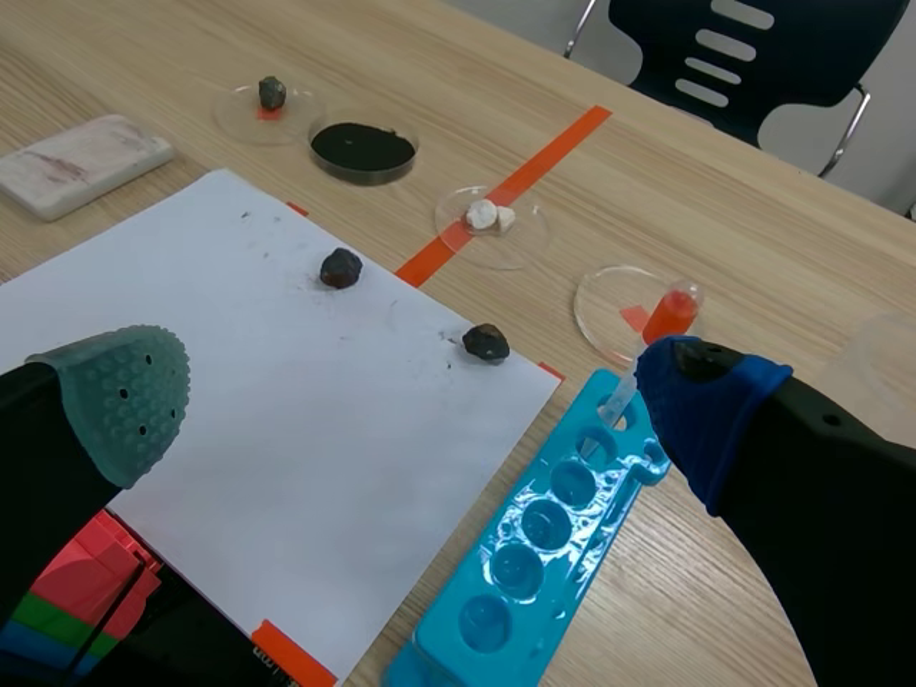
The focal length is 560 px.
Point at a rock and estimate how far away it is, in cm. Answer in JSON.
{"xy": [341, 268], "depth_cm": 36.3}
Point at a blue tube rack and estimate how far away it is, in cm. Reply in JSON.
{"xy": [491, 630], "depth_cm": 24.3}
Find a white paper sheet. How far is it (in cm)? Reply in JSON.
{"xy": [345, 432], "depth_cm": 31.5}
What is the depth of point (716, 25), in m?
1.00
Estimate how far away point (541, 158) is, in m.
0.50
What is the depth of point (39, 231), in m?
0.36
